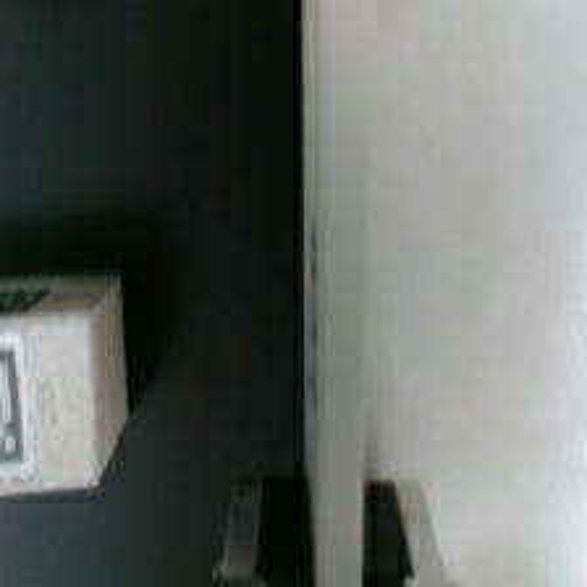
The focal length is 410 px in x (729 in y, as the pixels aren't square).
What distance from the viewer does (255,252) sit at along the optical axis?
0.502 feet

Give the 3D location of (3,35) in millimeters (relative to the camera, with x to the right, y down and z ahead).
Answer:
(-97, -47, 136)

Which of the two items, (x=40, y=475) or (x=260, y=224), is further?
(x=260, y=224)

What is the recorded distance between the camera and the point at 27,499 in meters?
0.156

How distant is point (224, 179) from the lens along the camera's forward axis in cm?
14.9

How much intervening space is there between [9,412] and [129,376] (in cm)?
4.0

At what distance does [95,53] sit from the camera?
13.9 centimetres

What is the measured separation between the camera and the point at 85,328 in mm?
120

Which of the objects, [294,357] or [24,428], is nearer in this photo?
[24,428]

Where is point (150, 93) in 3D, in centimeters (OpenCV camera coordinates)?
(-5.1, -3.8, 14.3)

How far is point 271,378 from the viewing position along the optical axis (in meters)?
0.160

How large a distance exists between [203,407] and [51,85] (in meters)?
0.081

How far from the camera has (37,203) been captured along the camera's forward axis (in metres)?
0.143

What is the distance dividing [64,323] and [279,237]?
71 mm

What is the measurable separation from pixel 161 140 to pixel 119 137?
0.046 ft

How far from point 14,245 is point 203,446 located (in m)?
0.077

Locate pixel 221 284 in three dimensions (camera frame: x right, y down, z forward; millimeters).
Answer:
(-28, -1, 153)

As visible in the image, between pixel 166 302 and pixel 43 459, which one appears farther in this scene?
pixel 166 302

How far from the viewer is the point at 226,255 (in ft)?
0.499

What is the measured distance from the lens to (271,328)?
15.7cm
